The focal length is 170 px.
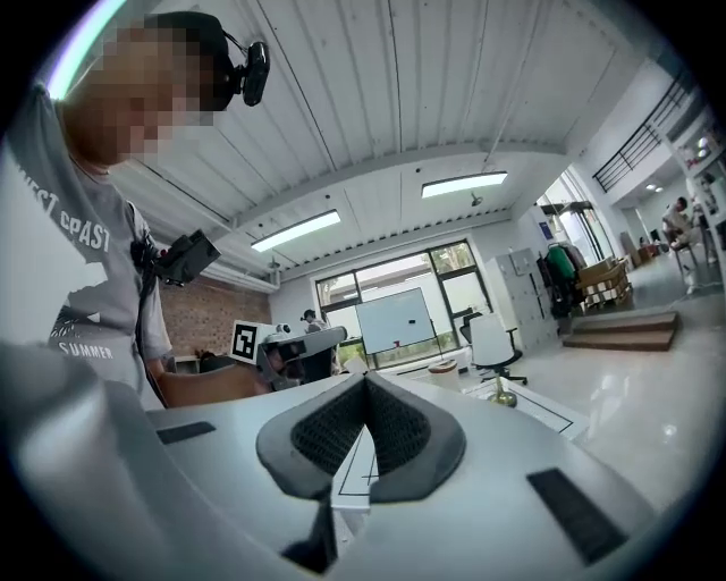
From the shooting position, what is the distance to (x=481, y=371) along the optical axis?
2332 millimetres

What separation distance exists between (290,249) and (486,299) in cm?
397.9

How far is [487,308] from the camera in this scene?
307.0 cm

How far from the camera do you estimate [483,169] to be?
182.8cm

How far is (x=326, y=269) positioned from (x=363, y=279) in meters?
0.86

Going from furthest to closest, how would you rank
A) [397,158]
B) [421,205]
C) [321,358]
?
[421,205] → [397,158] → [321,358]

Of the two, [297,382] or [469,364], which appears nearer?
[297,382]

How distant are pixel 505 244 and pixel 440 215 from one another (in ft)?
5.39

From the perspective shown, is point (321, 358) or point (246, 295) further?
point (246, 295)

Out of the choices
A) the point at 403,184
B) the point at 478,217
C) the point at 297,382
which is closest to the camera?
the point at 297,382

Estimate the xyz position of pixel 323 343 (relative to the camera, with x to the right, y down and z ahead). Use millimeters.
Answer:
(-56, 76, 237)

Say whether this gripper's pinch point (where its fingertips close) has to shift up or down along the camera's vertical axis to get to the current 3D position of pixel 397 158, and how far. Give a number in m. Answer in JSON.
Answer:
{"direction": "up", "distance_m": 1.431}

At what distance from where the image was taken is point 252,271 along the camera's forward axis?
130.84 inches

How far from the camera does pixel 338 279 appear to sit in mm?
3813

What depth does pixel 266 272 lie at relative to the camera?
3.56 m

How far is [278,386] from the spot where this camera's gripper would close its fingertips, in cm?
19.3

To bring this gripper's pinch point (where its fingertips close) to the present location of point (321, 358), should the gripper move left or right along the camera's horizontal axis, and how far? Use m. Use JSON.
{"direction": "left", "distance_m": 0.064}

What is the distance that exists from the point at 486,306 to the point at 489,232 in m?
1.61

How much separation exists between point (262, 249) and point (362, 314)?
1859 millimetres

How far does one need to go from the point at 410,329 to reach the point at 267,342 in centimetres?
276.2

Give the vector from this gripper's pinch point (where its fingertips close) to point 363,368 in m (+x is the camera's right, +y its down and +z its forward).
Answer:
(0.012, 0.922, 1.932)

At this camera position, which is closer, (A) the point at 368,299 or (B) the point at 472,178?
(B) the point at 472,178

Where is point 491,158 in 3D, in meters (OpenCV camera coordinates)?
(1.698, -1.742, 1.623)

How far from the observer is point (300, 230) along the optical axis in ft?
6.32

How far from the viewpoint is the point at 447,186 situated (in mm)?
1659

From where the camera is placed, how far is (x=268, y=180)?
151.9 cm

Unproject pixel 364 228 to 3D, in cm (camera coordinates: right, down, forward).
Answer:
(2.7, -107.3, 290.6)
